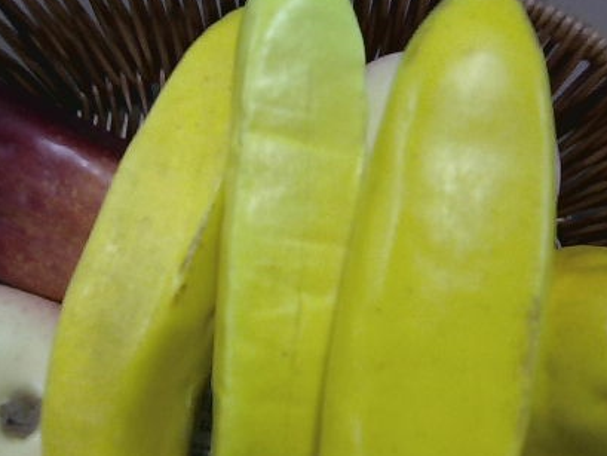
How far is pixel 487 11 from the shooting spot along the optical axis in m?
0.14

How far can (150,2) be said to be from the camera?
0.784 feet

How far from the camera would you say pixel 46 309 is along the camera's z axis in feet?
0.70

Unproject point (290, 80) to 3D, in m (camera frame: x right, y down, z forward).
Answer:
(-0.003, -0.034, 0.159)

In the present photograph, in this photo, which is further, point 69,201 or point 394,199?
point 69,201

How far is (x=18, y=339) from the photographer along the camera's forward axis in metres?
0.20

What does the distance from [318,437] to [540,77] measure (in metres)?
0.09

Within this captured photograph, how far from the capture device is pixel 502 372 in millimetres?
133

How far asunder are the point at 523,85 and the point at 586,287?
80 millimetres

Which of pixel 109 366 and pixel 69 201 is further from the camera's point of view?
pixel 69 201

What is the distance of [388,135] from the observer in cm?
14.3

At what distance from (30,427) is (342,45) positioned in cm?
13.7

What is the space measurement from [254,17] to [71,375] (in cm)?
9.9

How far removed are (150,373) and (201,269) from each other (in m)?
0.03

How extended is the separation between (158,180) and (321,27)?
59 mm

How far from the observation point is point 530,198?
0.13 m

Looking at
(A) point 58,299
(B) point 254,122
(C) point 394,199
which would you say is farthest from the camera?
(A) point 58,299

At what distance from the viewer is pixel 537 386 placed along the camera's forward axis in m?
0.19

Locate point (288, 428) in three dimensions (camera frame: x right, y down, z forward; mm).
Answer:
(-3, 45, 151)

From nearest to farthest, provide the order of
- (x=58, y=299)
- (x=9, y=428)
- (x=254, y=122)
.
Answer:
1. (x=254, y=122)
2. (x=9, y=428)
3. (x=58, y=299)

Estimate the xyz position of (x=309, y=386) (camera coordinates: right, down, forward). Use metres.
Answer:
(0.001, 0.035, 0.151)

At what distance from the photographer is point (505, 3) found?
5.73 inches
